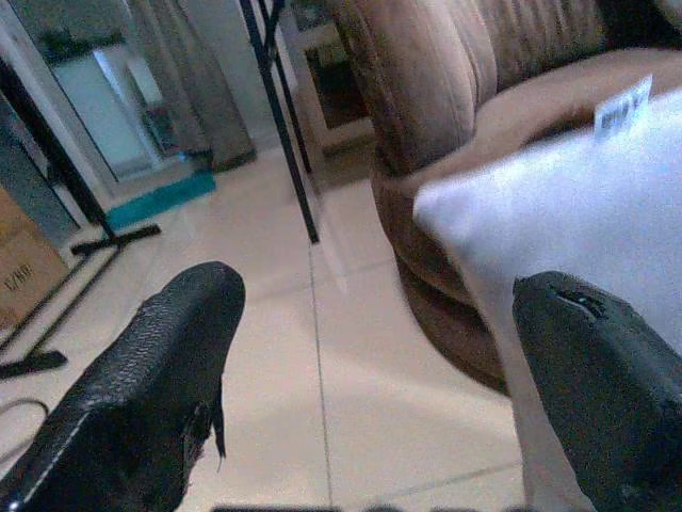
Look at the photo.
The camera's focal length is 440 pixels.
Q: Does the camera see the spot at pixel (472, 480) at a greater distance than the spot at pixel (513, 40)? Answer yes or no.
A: no
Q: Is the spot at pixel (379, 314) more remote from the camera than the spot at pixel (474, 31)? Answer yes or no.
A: yes
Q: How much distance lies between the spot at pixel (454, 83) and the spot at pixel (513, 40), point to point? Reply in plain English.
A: 262 millimetres
